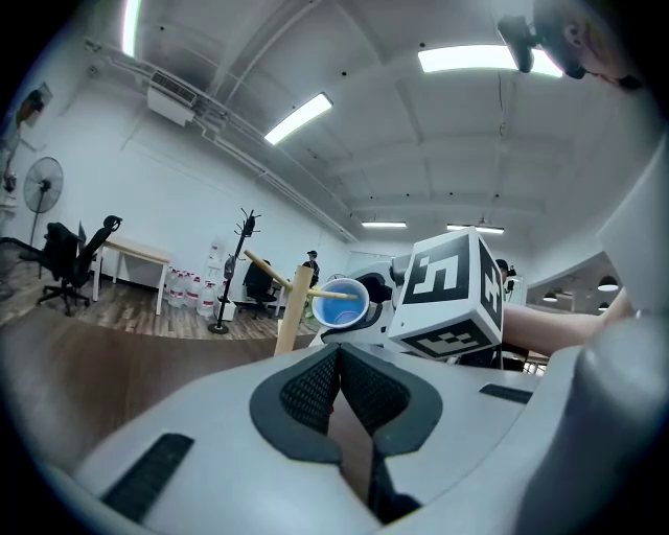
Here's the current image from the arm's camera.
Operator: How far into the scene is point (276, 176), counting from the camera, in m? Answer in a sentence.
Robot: The depth of point (276, 176) is 2.7 metres.
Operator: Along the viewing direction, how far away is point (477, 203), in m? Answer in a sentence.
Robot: Judging by eye, point (477, 203) is 2.7 metres from the camera.
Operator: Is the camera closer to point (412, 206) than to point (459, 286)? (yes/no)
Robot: No.
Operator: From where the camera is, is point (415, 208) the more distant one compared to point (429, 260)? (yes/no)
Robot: Yes.
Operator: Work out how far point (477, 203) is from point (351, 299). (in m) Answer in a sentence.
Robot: The distance separating point (477, 203) and point (351, 299) is roughly 4.2 metres.
